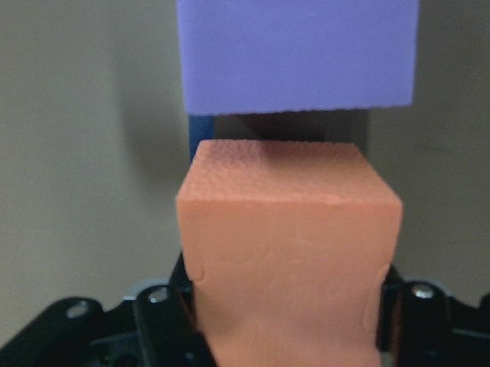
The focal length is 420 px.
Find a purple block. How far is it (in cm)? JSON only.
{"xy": [298, 21], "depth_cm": 10.1}
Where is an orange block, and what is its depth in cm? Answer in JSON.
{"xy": [289, 243], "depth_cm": 10.9}
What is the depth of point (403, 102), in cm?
10.6
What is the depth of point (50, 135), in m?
0.17
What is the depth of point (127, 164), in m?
0.17
